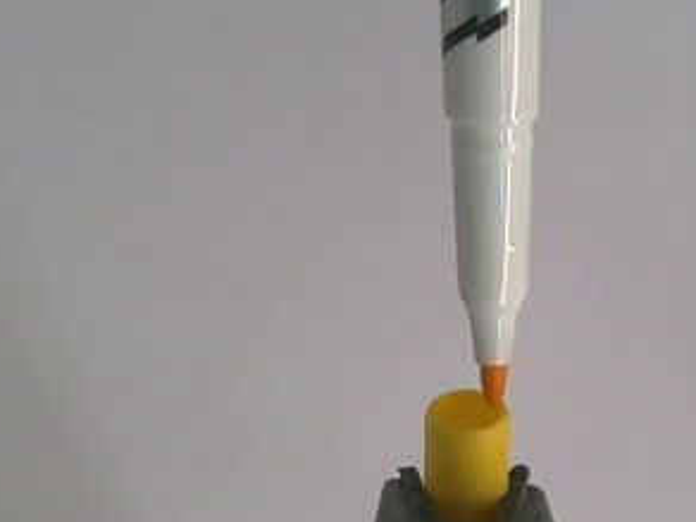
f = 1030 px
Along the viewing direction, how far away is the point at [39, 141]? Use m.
0.73 metres
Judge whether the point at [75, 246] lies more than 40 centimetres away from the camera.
yes
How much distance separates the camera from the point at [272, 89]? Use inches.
30 inches
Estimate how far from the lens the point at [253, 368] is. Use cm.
75 centimetres
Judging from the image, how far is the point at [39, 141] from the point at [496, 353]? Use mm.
658 millimetres
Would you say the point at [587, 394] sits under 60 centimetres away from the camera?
no
